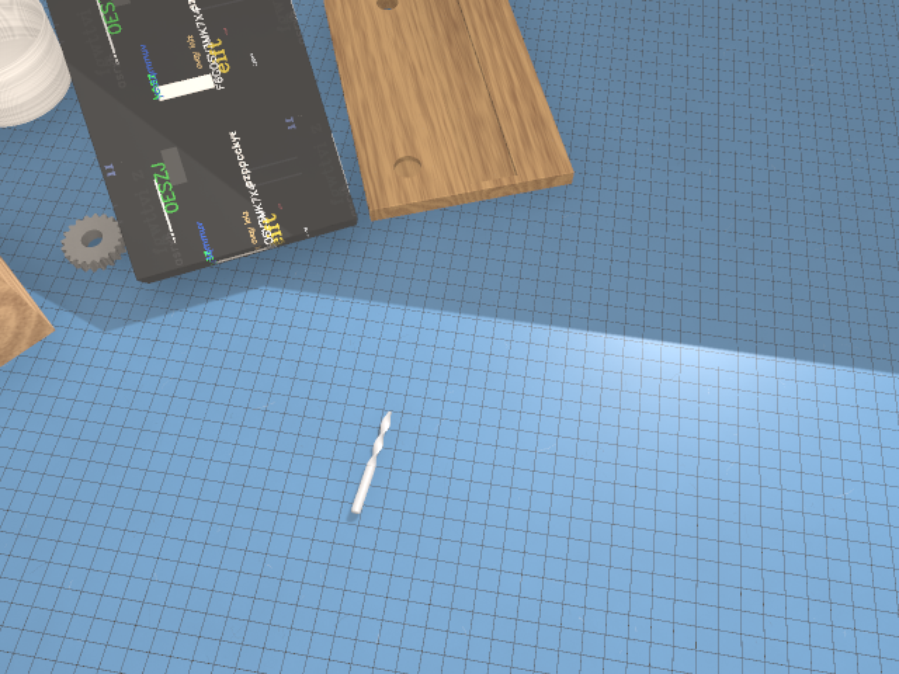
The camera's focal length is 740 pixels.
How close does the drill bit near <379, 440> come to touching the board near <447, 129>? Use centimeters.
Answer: approx. 12.8 cm
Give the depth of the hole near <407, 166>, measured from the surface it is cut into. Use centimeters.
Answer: approx. 0.4 cm
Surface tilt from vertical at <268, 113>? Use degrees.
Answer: approx. 61°
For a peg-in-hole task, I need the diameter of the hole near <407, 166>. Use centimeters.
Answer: approx. 1.7 cm
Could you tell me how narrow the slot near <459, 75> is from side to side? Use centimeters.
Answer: approx. 3.2 cm
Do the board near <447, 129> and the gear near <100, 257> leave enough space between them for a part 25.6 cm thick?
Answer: no
